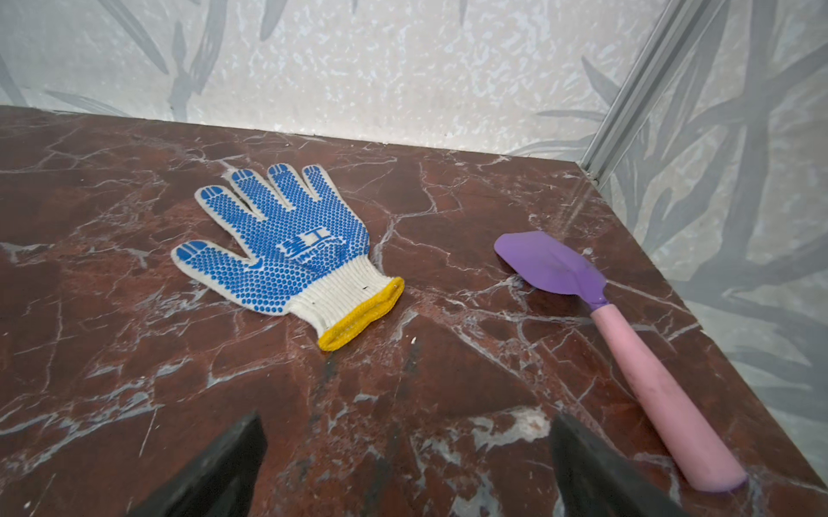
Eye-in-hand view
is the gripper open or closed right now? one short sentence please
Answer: the gripper is open, with its two dark fingers well apart.
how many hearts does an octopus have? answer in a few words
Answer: three hearts
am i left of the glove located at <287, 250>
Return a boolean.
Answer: False
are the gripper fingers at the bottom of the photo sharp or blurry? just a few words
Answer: blurry and out of focus
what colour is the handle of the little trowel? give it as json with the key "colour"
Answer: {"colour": "pink"}
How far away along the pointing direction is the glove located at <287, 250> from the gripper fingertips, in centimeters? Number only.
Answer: 16.0
